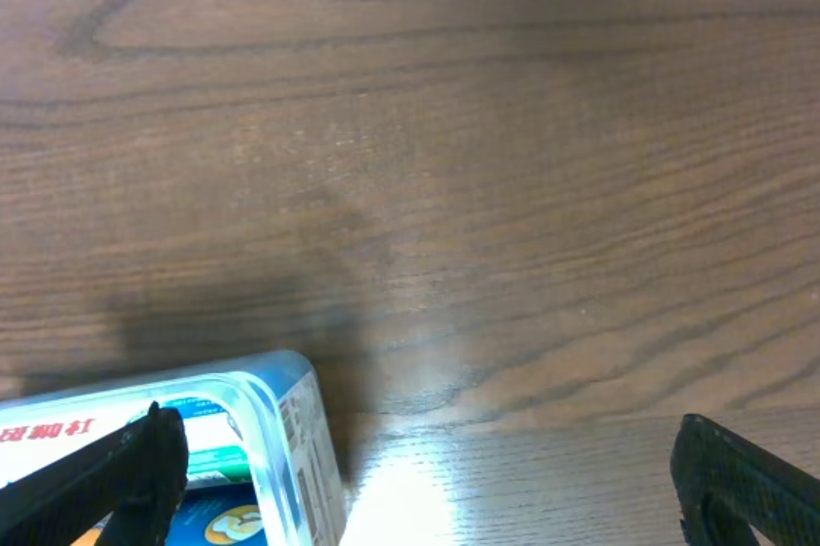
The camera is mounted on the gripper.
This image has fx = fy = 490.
(1) Could you estimate how far the container seen at (245, 399) is from the camera? [centimeters]
Solution: 18.5 centimeters.
(2) Does the ray from the fingers go within 3.6 centimeters of the container seen at (245, 399)? Yes or no?
Solution: No.
